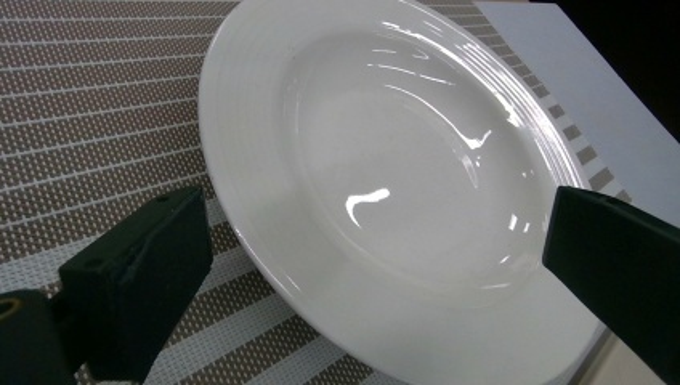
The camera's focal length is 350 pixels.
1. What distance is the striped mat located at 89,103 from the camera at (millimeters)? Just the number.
140
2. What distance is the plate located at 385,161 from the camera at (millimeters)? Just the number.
189
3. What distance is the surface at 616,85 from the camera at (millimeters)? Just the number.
408
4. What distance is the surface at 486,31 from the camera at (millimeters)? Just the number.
330
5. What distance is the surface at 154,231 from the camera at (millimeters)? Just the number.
66
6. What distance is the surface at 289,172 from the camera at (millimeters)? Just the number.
135
